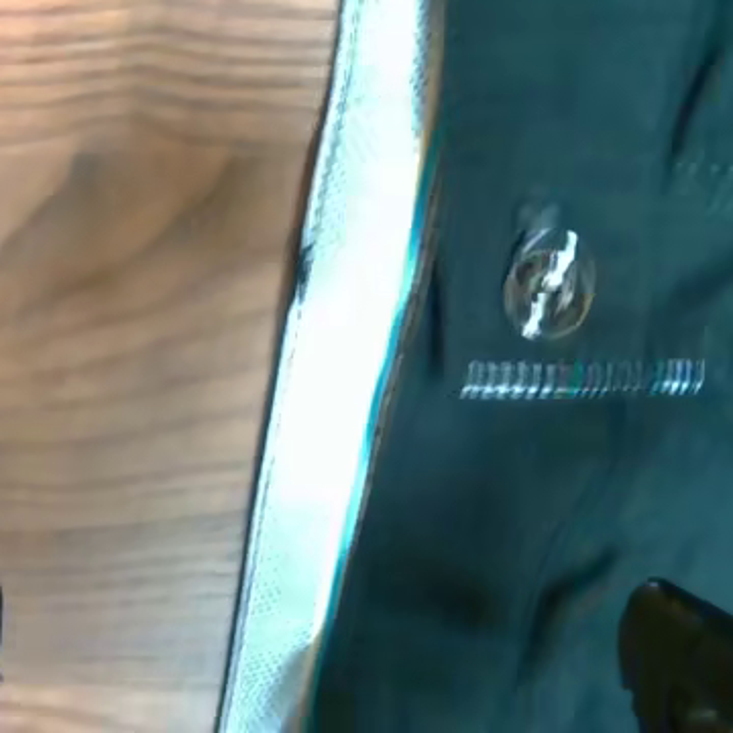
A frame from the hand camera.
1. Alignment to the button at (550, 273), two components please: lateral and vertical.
Right: 4.8 cm, up: 3.0 cm
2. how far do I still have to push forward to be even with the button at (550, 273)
Approx. 5.9 cm
